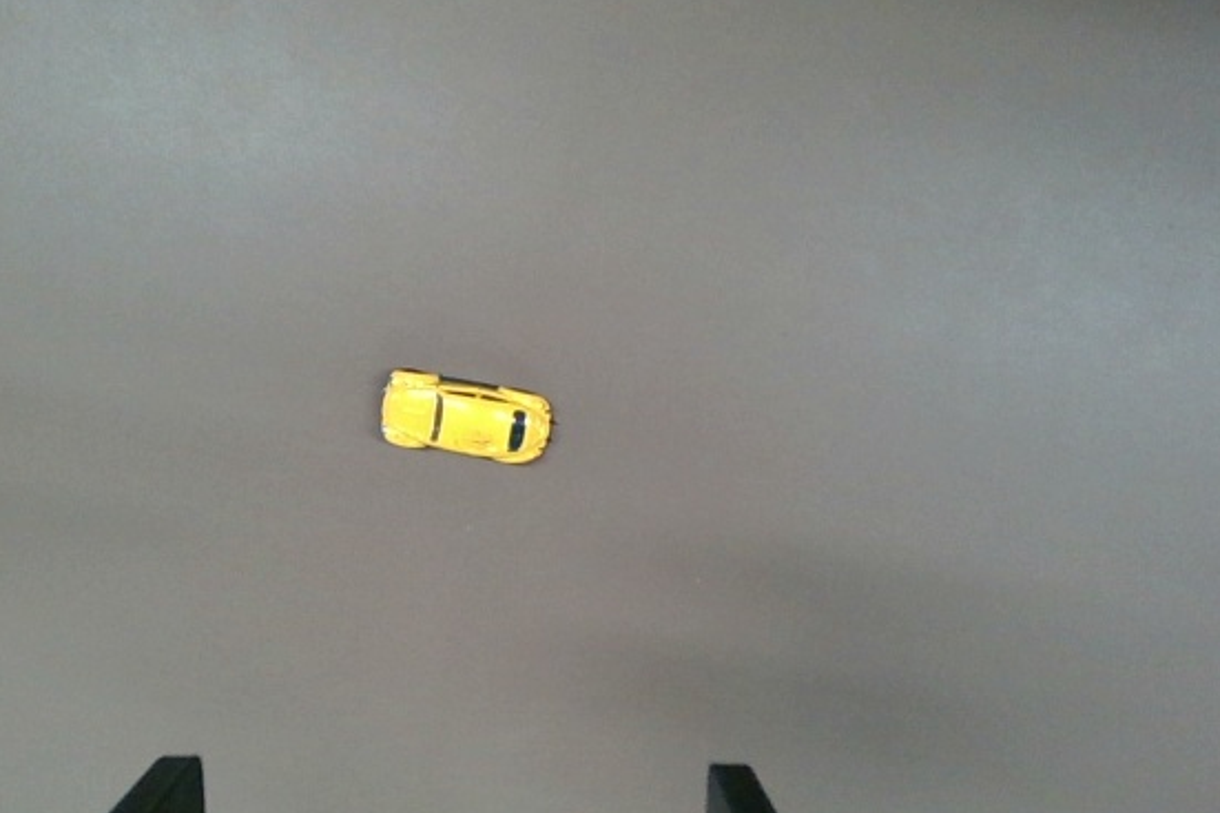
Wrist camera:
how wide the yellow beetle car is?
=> That'd be about 0.046 m.
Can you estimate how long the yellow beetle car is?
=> Somewhere around 0.105 m.
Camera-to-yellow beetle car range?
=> Roughly 0.529 m.
